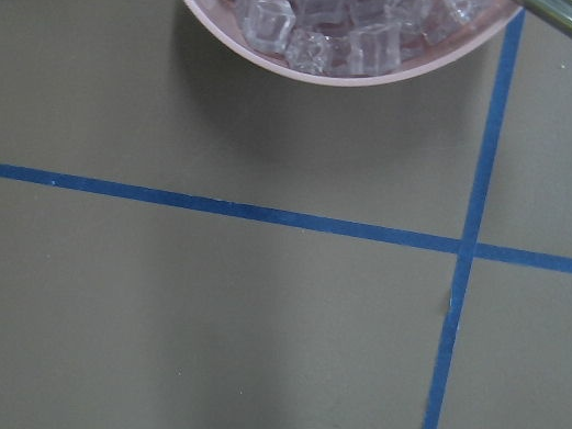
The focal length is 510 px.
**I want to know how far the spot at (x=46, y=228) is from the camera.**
Around 35.6 cm

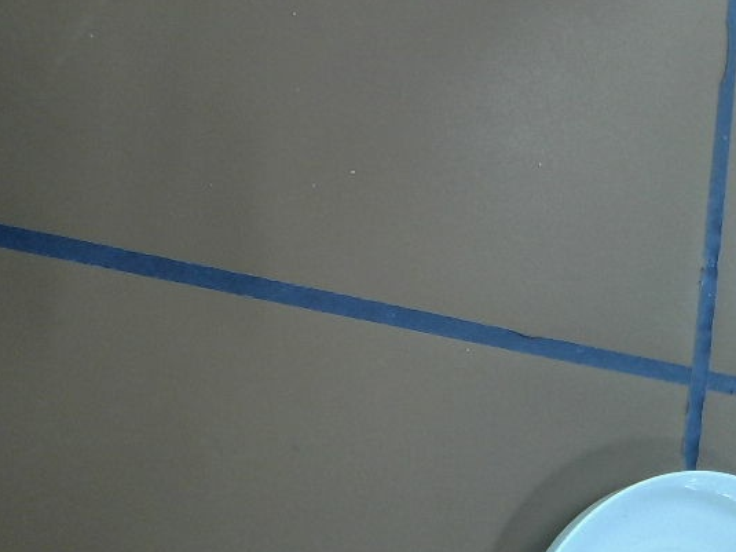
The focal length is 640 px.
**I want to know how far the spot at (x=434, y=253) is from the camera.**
Around 31.0 cm

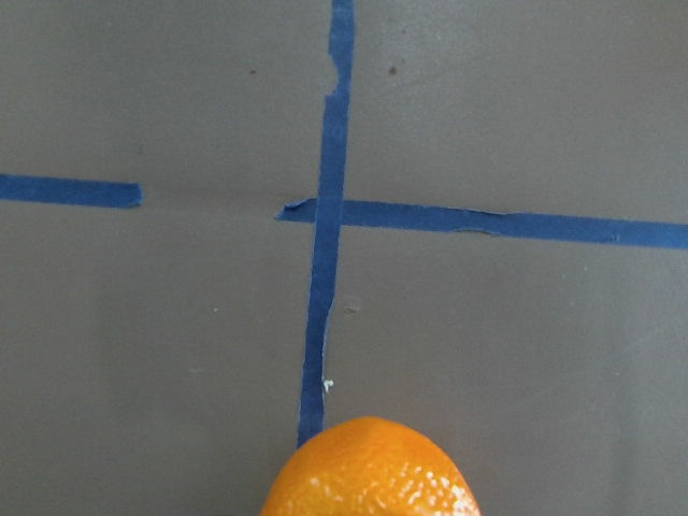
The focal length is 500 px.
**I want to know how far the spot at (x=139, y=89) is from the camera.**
Around 19.3 cm

